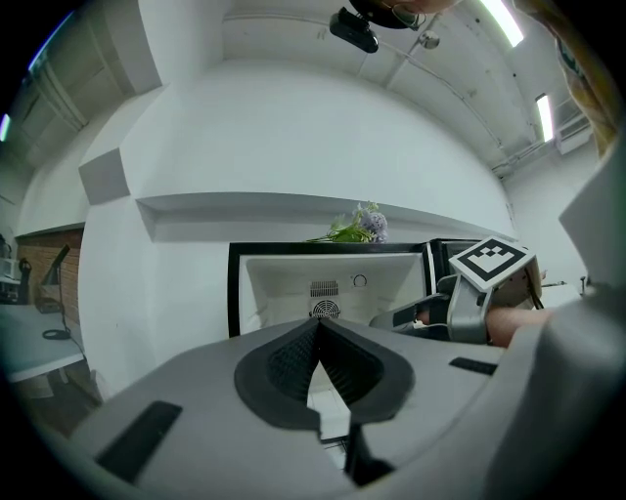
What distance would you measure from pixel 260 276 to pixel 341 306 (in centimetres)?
26.7

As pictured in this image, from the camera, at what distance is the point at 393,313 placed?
148 millimetres

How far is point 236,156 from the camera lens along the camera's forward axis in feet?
1.561

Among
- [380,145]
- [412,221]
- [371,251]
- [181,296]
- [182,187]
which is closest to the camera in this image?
[371,251]

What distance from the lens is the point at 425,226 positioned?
2.761 feet

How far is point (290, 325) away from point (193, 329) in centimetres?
66.0

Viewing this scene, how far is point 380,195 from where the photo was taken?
23.35 inches

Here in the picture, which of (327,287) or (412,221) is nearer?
(327,287)

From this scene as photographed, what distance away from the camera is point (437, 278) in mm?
247

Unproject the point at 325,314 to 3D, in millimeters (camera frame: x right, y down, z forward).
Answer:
(31, 200, 418)

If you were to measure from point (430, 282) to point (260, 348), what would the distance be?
34.8 centimetres

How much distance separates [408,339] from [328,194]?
53.3 cm

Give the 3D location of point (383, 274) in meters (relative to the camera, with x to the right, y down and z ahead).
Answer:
(0.205, 0.079, 0.411)

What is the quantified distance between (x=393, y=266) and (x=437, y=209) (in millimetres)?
683

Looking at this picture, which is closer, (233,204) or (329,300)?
(329,300)

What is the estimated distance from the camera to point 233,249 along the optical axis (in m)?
0.236

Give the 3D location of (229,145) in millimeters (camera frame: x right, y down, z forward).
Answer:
(-347, -421, 477)

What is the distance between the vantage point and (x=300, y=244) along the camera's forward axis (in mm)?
252

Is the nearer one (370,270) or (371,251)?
(371,251)

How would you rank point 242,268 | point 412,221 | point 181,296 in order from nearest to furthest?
point 242,268, point 181,296, point 412,221

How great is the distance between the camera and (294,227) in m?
0.644

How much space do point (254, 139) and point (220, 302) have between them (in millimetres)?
680

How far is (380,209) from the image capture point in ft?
2.123
